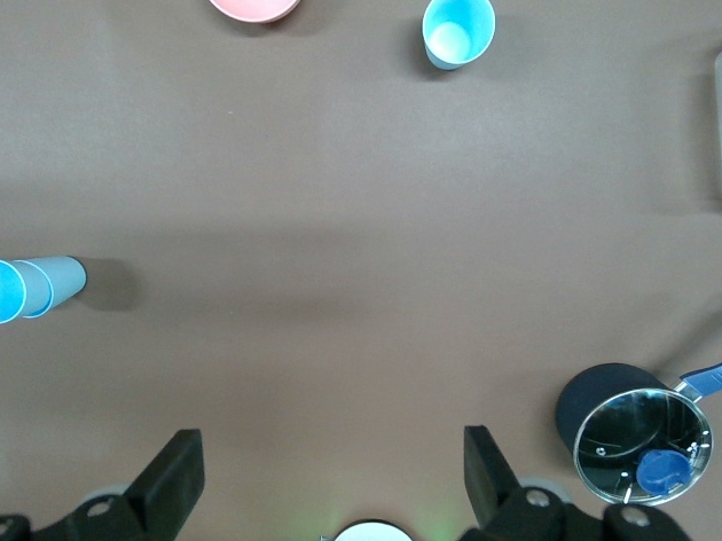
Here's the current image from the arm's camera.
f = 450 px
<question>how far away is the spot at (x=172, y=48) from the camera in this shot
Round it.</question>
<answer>57 cm.</answer>
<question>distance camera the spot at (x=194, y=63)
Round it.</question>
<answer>57 cm.</answer>
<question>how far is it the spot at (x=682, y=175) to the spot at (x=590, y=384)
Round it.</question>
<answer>30 cm.</answer>
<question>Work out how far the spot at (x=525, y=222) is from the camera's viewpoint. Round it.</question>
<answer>59 cm.</answer>
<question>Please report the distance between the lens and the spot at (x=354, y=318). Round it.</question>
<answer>64 cm.</answer>
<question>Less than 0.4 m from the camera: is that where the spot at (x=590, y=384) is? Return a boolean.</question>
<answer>False</answer>
